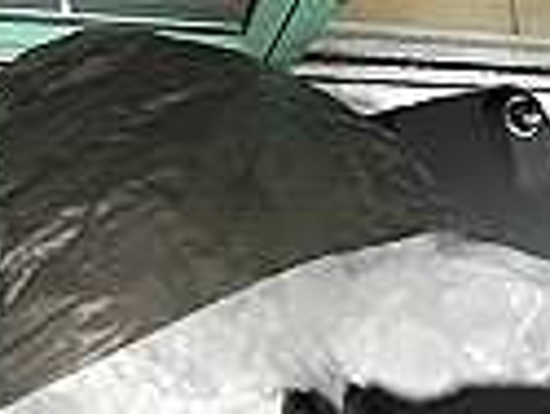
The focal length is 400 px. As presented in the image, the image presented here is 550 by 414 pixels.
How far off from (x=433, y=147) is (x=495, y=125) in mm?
97

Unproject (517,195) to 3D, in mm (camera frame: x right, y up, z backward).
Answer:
(314, 14, -550)

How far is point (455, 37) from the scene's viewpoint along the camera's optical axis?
923 millimetres

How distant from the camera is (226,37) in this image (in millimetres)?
715

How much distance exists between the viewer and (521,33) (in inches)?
38.85

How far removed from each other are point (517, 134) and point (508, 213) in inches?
4.45

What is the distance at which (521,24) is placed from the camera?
0.997 m

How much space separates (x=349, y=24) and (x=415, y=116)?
1.277 feet

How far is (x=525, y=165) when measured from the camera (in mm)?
562

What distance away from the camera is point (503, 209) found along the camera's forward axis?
1.775 feet

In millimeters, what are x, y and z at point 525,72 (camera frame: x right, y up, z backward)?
(587, 316, -992)

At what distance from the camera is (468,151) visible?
554 millimetres

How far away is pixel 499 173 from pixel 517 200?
0.040 m

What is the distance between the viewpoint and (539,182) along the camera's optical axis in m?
0.559

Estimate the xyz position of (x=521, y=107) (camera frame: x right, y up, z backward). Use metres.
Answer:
(0.332, 0.134, -0.571)

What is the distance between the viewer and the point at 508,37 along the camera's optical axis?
0.966 m
